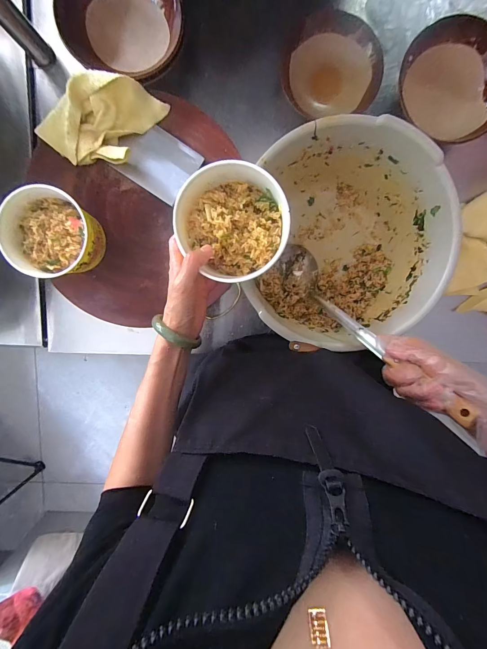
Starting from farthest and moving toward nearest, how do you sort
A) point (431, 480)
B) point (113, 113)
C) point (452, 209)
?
1. point (113, 113)
2. point (452, 209)
3. point (431, 480)

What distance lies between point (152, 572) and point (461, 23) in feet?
2.614

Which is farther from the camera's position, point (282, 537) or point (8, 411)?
point (8, 411)

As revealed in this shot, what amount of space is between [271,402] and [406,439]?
102 mm

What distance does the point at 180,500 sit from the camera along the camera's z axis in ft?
0.636

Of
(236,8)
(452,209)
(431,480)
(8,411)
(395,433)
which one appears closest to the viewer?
(431,480)

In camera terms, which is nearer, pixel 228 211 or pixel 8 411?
pixel 228 211

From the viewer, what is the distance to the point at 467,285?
59.2cm

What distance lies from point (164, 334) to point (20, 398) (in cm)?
165.3

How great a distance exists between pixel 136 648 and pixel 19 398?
6.083 feet

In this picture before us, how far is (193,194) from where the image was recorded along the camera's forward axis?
35.1 centimetres

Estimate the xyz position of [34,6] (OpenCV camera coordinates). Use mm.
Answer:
(-373, -570, 538)

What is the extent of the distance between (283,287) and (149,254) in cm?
24.9

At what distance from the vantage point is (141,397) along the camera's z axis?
1.214ft

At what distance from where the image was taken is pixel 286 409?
242 mm

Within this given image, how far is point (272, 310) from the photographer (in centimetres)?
48.0

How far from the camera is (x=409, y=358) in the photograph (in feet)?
1.199

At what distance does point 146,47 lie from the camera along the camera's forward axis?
50.2 cm

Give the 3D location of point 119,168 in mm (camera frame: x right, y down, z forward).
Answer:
(-212, -266, 512)

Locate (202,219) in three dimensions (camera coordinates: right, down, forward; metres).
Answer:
(-0.048, -0.124, 0.354)

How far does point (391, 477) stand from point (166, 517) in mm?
142

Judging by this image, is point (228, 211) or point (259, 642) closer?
point (259, 642)

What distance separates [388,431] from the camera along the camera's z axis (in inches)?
8.74
